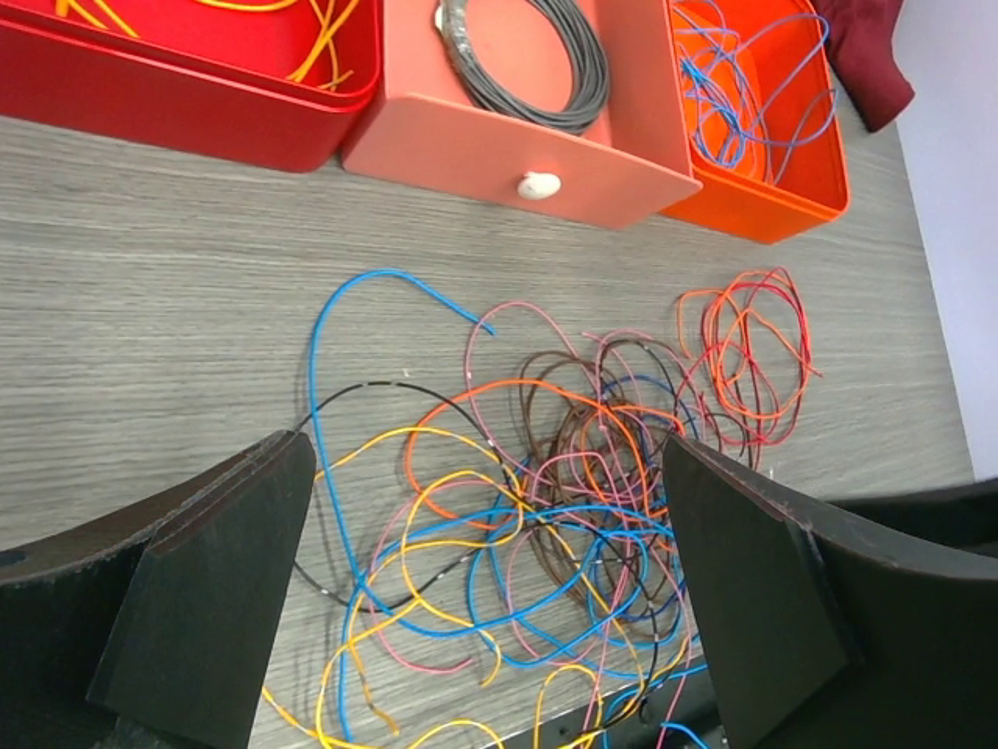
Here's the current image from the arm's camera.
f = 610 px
Prompt: Is the fingertip distance to the pink box seen at (421, 136) shorter than 0.08 meters? Answer yes or no.
Response: No

Prompt: How far should the hand move laterally to line up with the shallow red plastic tray seen at (198, 86)? Round it. Tell me briefly.
Response: 0.10 meters to the left, more or less.

Prompt: Give the along-axis distance from the fingertip plane to the shallow red plastic tray seen at (198, 86). Round it. Answer in a sentence.
Response: It's 0.13 meters.

